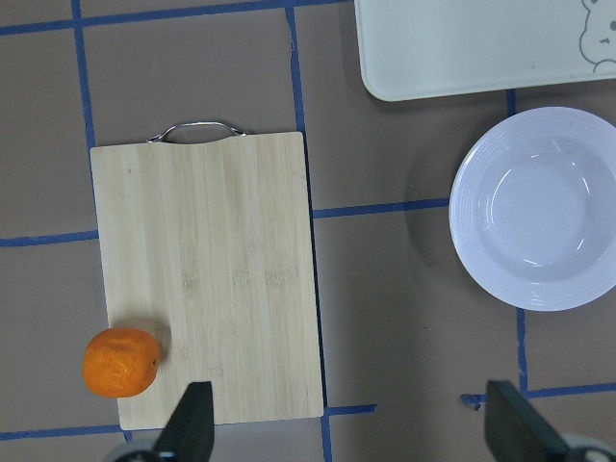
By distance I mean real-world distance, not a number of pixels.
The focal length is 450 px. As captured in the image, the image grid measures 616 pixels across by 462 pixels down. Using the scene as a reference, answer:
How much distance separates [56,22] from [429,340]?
0.563 meters

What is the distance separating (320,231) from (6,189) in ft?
1.207

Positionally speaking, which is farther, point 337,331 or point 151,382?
point 337,331

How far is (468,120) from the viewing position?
0.509 metres

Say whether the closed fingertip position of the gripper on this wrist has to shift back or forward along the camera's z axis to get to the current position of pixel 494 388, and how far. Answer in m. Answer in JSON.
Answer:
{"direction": "back", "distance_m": 0.020}

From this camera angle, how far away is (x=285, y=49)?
1.650 ft

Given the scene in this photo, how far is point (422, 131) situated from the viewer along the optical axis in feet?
1.671

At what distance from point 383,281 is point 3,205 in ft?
1.484

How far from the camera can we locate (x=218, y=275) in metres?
0.516

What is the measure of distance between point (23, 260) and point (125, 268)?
124mm

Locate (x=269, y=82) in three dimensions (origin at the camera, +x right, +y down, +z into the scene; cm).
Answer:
(-4.7, -17.1, 50.6)

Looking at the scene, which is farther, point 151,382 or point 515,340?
point 515,340

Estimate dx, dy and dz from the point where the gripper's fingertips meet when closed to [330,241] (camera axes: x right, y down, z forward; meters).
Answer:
(0.011, -0.048, 0.359)

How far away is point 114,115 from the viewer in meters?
0.509

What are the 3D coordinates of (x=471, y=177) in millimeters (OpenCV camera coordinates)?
(174, -60, 485)

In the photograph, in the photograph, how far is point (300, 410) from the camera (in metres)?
0.527

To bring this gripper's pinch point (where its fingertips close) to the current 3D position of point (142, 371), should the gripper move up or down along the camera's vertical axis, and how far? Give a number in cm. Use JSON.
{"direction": "down", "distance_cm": 8.7}

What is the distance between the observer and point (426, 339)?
529 mm

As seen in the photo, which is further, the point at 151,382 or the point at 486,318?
the point at 486,318

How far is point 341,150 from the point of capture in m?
0.512

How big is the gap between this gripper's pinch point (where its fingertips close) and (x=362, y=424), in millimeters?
419

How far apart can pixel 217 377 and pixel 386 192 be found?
29.4 centimetres

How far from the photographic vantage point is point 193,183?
50.9 cm

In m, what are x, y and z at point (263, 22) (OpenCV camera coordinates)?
(-0.053, -0.236, 0.501)

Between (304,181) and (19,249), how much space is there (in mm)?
344
